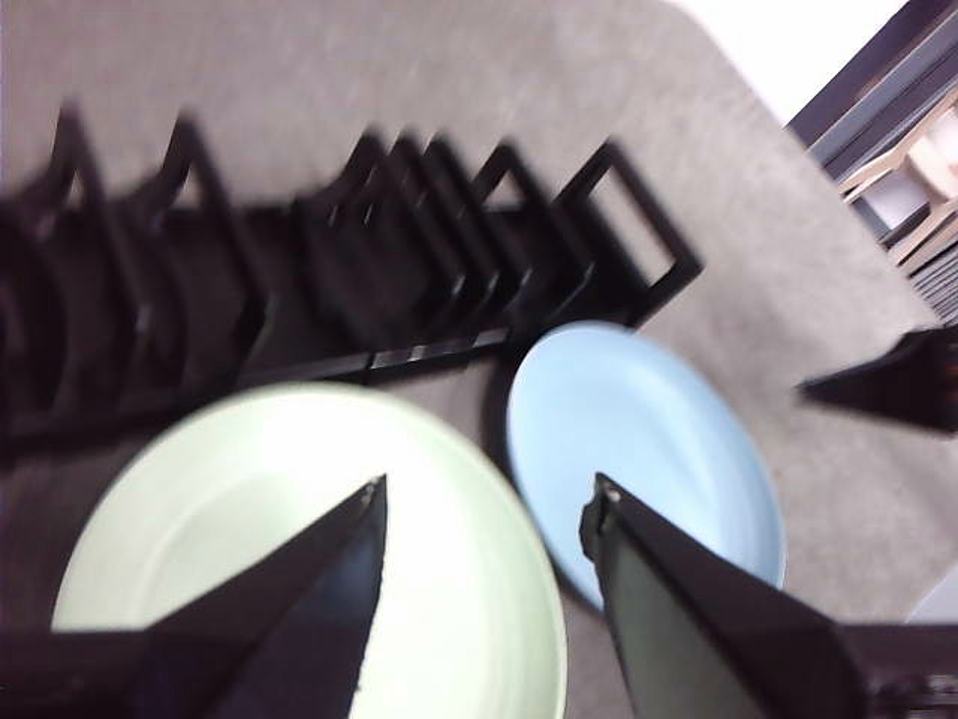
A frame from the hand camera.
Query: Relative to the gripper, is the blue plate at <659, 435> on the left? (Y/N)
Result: N
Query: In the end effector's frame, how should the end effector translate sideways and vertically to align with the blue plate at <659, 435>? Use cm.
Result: It's 11.4 centimeters to the right and 13.5 centimeters down in the gripper's frame.
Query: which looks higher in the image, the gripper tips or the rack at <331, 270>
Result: In the image, the rack at <331, 270> appears higher than the gripper tips.
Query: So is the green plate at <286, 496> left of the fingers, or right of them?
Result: For the green plate at <286, 496>, it's left.
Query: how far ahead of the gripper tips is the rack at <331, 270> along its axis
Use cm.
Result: 25.1 centimeters from the fingertips.
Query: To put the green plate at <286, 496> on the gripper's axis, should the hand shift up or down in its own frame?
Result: You'd move down.
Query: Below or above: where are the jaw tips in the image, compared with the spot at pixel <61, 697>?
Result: The jaw tips appear above the spot at pixel <61, 697> in the image.
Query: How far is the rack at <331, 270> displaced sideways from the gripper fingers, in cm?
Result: It's 8.7 centimeters to the left.
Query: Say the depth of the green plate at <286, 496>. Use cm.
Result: It's roughly 31.3 centimeters from the lens.
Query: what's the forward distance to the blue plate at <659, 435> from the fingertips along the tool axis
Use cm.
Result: Still 29.6 centimeters.
